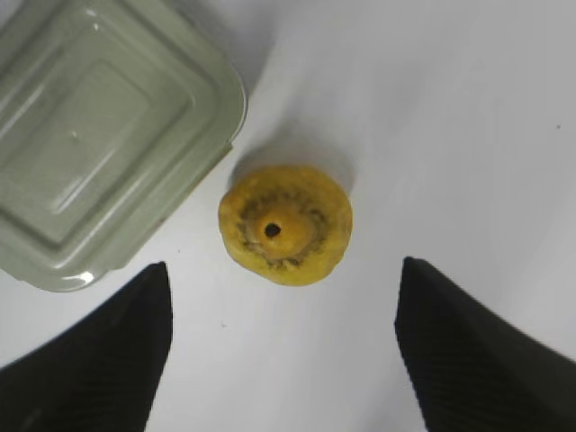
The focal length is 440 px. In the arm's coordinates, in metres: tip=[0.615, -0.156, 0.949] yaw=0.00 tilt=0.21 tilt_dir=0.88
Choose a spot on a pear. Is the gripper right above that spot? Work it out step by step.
Pear: pixel (285, 225)
Where the gripper would land: (257, 204)
Offset right in the image ≈ 0.011 m
Offset up in the image ≈ -0.004 m
Image right, in the arm's axes = (cos(yaw), sin(yaw)) = (cos(0.00), sin(0.00)) = (1.000, 0.000)
Image up, in the arm's axes = (-sin(yaw), cos(yaw)) = (0.000, 1.000)
Move = offset right × image right + offset up × image up = 0.011 × (1.000, 0.000) + (-0.004) × (0.000, 1.000) = (0.011, -0.004) m
Goal = tip + move = (0.615, -0.156) + (0.011, -0.004) = (0.626, -0.160) m
Length of the move = √(0.011² + (-0.004)²) = 0.012 m
Lined up (within 0.02 m)? 0.012 < 0.02, so yes
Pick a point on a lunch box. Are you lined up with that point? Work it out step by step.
Lunch box: pixel (100, 136)
Where the gripper would land: (257, 204)
Offset right in the image ≈ -0.068 m
Offset up in the image ≈ 0.031 m
Image right, in the arm's axes = (cos(yaw), sin(yaw)) = (cos(0.00), sin(0.00)) = (1.000, 0.000)
Image up, in the arm's axes = (-sin(yaw), cos(yaw)) = (0.000, 1.000)
Move = offset right × image right + offset up × image up = -0.068 × (1.000, 0.000) + 0.031 × (0.000, 1.000) = (-0.068, 0.031) m
Goal = tip + move = (0.615, -0.156) + (-0.068, 0.031) = (0.547, -0.125) m
Length of the move = √((-0.068)² + 0.031²) = 0.075 m
Lined up (within 0.02 m)? 0.075 ≥ 0.02, so no
